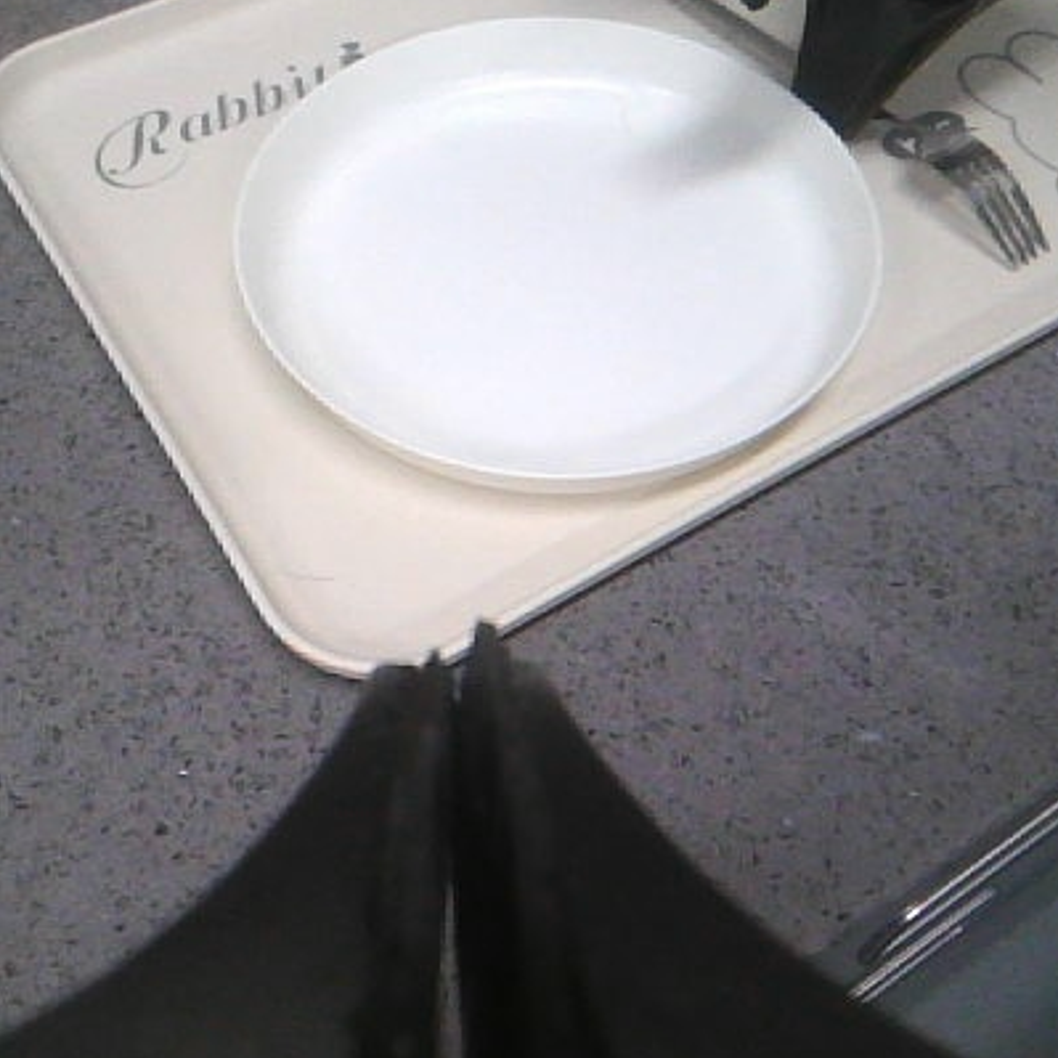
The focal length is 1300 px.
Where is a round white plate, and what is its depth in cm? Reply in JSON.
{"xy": [552, 253], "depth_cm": 38.7}
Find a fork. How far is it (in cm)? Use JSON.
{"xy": [934, 136], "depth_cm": 41.2}
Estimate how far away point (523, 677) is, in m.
0.118
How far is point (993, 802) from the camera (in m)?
0.293
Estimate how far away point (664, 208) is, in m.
0.396
